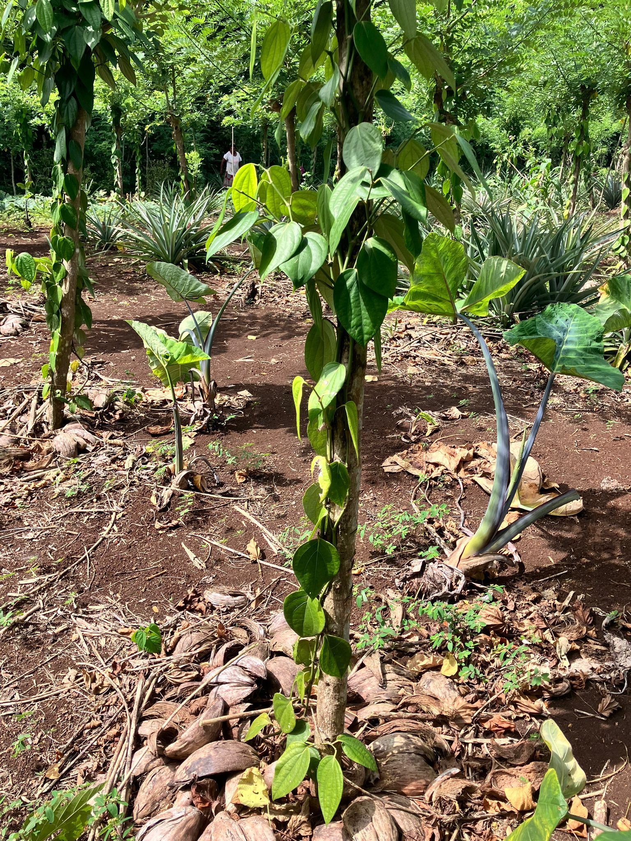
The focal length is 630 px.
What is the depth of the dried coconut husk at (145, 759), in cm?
143.5
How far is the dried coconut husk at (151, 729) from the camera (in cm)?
152.6
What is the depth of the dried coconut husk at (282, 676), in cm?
157.0
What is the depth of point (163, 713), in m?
1.572
